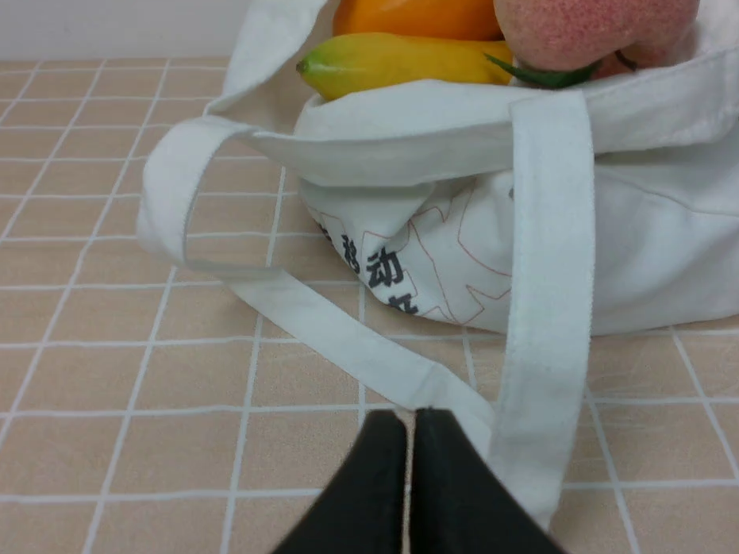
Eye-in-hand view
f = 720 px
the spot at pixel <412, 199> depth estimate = 28.5 cm
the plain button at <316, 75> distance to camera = no plain button in view
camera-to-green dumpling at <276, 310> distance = not in the image
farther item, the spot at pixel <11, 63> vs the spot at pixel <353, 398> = the spot at pixel <11, 63>
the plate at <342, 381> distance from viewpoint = can't see any plate
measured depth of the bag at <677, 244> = 28.2 cm
